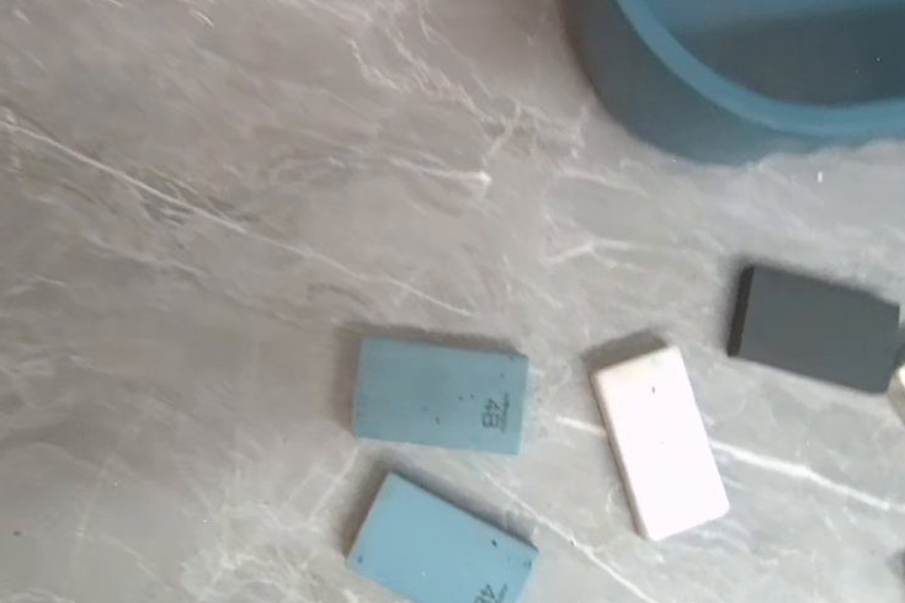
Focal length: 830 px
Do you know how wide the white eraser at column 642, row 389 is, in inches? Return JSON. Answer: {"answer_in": 1.0}
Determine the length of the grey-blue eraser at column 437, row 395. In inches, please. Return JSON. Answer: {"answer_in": 1.7}
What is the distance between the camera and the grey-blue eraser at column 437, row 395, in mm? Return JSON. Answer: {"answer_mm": 215}
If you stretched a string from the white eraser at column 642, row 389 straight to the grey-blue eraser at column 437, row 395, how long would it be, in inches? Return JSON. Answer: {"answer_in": 2.1}
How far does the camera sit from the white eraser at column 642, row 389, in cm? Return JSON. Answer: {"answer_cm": 22.1}
